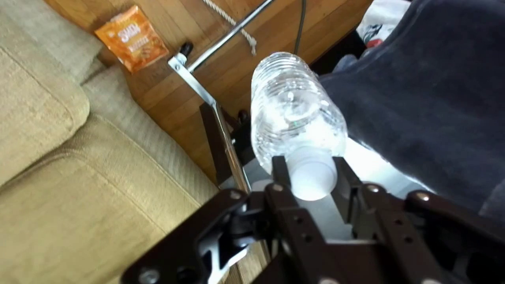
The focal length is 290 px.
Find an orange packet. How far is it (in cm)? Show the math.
Position in the image: (134, 39)
Opposite edges: (114, 54), (153, 27)
Size in pixels = √((153 - 114)² + (54 - 27)²) = 47 px
Physical size ≈ 13.6 cm
Distance = focal length × physical size / size in pixels = 290 × 13.6 / 47 = 83.9 cm
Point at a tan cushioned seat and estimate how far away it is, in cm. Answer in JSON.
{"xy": [79, 189], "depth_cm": 52.2}
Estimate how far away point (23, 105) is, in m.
0.432
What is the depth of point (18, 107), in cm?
42.9
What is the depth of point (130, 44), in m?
0.833
